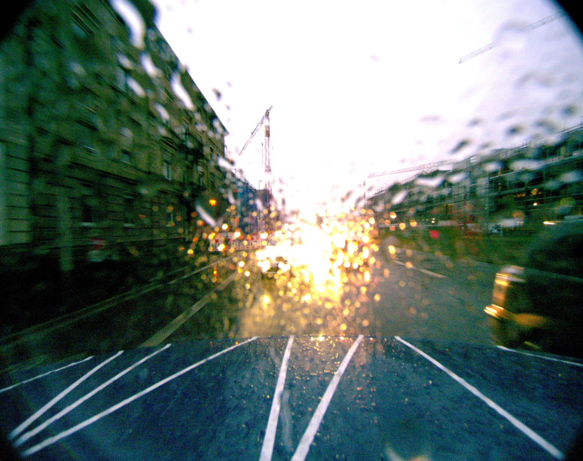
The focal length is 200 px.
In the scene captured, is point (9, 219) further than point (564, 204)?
No

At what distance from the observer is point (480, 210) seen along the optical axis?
51153 mm

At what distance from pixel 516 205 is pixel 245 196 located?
5521 cm

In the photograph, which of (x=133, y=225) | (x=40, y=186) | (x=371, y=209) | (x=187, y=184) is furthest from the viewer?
(x=371, y=209)

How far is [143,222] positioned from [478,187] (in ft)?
226

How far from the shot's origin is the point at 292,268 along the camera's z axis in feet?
20.4

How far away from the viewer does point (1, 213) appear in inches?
265

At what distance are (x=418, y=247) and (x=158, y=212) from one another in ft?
57.1

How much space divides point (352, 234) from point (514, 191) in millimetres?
54299

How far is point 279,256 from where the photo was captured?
6.25 metres

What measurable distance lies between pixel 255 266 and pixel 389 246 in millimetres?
9738

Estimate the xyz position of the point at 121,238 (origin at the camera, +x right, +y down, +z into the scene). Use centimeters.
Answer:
(-936, 30, 1119)

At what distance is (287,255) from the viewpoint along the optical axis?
635 centimetres

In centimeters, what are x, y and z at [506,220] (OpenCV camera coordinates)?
(4496, -257, 4309)

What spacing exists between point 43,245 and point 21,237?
68cm

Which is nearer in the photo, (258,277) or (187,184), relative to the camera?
(258,277)

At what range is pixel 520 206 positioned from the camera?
138 feet

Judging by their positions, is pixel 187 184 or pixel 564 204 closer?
pixel 187 184

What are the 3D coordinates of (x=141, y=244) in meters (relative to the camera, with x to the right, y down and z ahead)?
(-9.27, 0.69, 12.57)

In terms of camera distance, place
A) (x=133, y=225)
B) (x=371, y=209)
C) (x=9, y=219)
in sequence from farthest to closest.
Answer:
(x=371, y=209) → (x=133, y=225) → (x=9, y=219)

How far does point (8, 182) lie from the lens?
6.83 meters

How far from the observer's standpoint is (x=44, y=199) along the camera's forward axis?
25.5ft

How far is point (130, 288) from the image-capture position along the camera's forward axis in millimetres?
5830
